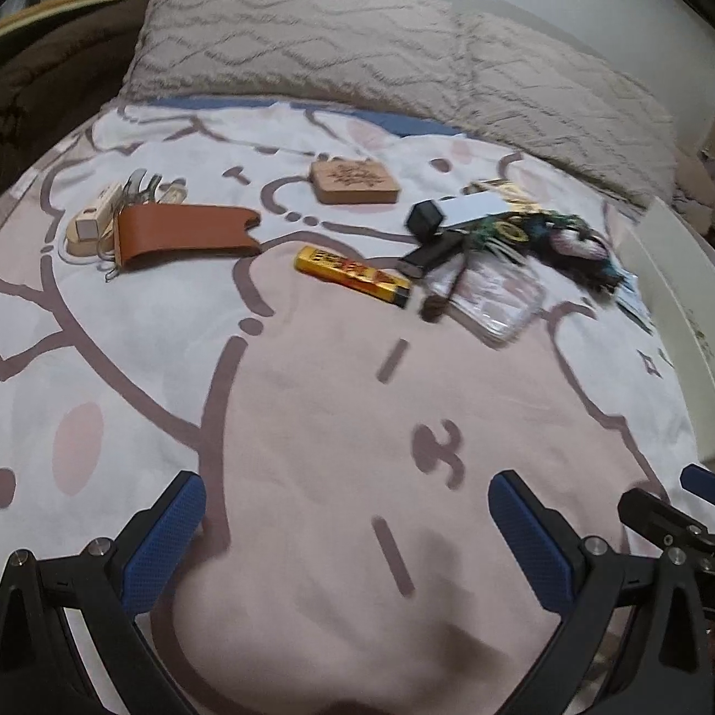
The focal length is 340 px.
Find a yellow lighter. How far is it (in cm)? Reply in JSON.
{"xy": [321, 264], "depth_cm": 21.4}
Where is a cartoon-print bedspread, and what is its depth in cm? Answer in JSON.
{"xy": [346, 433], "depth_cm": 16.5}
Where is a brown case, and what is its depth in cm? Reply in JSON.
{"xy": [147, 229], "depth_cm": 19.0}
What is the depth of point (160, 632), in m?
0.101
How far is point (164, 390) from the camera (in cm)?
16.0
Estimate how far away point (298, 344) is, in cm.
18.7
